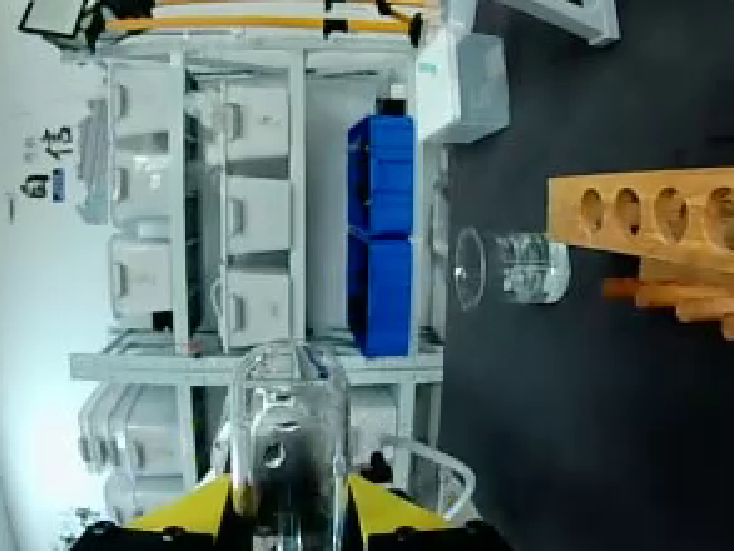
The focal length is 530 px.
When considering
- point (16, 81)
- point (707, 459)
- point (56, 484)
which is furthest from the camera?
point (56, 484)

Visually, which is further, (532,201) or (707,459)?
(532,201)

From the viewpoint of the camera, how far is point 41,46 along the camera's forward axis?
2.04 m

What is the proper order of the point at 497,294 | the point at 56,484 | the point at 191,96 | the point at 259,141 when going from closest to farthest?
1. the point at 497,294
2. the point at 191,96
3. the point at 259,141
4. the point at 56,484

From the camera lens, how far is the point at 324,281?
239.4 cm

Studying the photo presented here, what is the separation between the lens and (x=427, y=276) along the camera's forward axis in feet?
7.40

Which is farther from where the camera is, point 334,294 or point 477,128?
point 334,294

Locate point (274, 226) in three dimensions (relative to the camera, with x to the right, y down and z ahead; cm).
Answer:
(-30.7, -16.4, 174.1)

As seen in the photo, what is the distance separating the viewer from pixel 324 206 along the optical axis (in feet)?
7.72

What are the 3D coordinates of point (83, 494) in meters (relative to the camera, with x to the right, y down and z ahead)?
(-1.475, 1.176, 2.343)

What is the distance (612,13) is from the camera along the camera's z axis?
0.31 metres

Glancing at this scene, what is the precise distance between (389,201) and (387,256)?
0.19 metres

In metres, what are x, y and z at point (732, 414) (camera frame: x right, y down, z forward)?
(0.199, 0.071, 0.227)

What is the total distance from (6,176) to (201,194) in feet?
3.44

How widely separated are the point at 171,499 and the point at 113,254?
101.9 cm

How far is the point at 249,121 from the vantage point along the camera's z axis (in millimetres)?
1683

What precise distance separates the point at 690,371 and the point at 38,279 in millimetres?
2596

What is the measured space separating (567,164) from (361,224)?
1779 millimetres

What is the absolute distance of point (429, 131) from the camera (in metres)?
0.58

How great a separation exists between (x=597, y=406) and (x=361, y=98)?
2.15 meters

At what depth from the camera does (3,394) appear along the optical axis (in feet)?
7.27

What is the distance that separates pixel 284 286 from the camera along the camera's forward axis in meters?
1.80

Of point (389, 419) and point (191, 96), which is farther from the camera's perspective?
point (389, 419)
